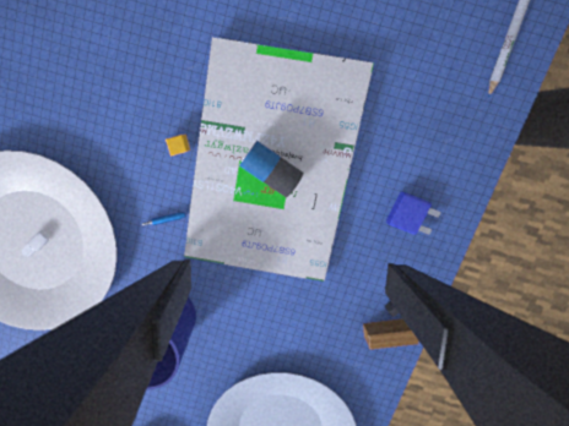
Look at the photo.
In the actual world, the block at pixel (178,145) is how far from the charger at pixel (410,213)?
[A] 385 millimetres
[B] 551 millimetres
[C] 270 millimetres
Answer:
C
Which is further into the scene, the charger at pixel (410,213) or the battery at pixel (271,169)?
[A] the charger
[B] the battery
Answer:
A
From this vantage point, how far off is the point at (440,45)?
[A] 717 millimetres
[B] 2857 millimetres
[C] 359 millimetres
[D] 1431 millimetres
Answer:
C
